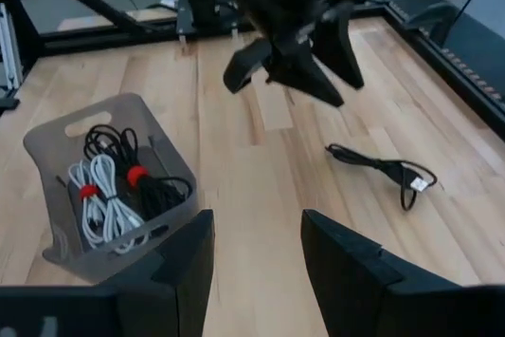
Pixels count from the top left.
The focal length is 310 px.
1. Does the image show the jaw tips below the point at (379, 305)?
No.
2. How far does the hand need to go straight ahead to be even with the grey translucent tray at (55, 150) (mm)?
254
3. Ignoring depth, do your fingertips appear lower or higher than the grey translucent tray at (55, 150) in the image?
Lower.
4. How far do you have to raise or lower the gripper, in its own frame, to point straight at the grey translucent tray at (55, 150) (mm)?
down 51
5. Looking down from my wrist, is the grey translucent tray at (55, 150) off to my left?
Yes.
